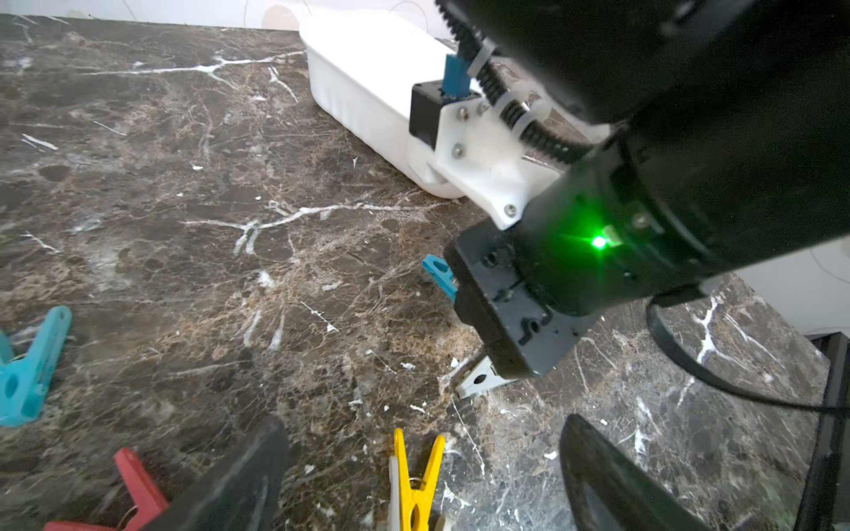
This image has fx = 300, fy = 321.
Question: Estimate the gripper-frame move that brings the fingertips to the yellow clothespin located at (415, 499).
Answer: Left: 0.3 cm, down: 9.1 cm and forward: 2.7 cm

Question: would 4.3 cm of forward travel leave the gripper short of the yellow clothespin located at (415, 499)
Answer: No

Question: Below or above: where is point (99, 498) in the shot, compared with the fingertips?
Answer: Below

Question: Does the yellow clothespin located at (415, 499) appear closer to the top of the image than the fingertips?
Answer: No

